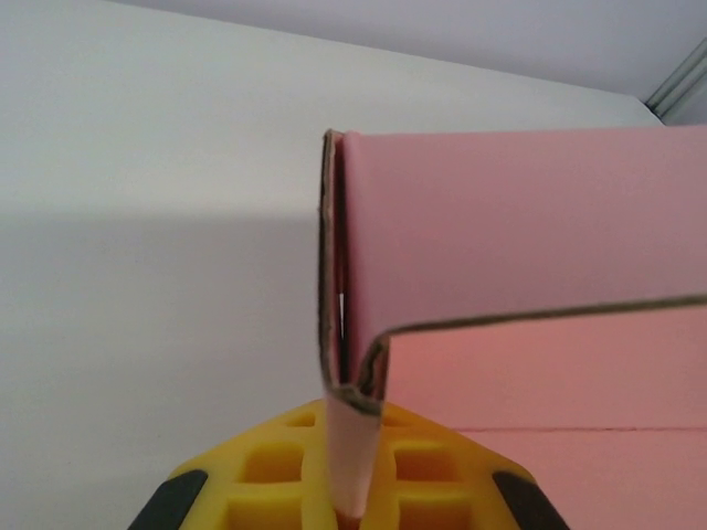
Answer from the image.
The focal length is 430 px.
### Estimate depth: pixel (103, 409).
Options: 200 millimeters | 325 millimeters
200 millimeters

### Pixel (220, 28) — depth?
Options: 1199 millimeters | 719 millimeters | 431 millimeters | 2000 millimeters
431 millimeters

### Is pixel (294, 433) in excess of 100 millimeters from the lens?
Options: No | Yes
No

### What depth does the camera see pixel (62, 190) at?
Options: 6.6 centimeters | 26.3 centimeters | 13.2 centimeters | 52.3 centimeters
26.3 centimeters

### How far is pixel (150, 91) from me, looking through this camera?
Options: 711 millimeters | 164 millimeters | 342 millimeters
342 millimeters

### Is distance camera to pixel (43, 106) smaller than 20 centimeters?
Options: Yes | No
No

